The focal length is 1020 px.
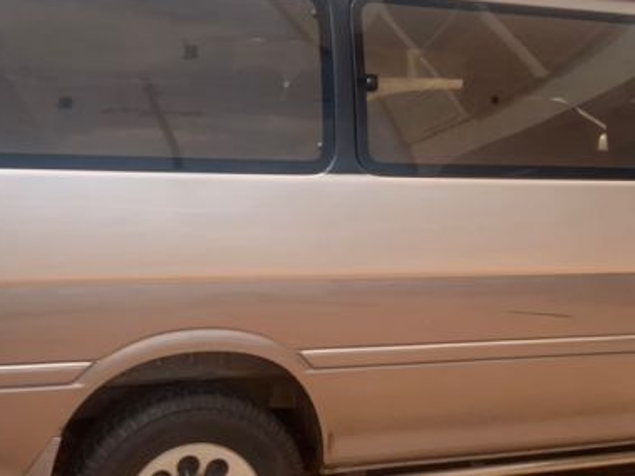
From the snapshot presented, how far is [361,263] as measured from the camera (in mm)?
3214

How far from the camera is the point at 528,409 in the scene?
3.54m

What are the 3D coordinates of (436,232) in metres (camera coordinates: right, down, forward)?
(0.39, -0.02, 3.31)

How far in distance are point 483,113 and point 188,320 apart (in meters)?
1.25

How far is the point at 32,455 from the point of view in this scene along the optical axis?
2.98 m

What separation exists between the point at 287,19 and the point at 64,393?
1327mm

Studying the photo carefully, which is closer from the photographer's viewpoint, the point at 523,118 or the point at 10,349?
the point at 10,349

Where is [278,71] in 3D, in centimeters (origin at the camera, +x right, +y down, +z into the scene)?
(-12, -52, 321)

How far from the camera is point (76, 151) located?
296 cm

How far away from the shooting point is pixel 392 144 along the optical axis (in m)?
3.31

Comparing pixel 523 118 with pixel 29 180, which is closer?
pixel 29 180

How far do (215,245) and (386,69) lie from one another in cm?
83

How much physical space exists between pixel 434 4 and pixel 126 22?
104 cm

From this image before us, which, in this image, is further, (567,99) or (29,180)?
(567,99)

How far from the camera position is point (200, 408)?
3.13m

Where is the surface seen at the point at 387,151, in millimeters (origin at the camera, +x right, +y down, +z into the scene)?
(227, -277, 3296)

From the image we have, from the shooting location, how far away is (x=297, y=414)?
345 centimetres

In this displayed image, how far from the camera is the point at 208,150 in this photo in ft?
10.1

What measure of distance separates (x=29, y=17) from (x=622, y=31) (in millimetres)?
2087

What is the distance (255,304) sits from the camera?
310 centimetres

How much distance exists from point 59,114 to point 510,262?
1.52 m
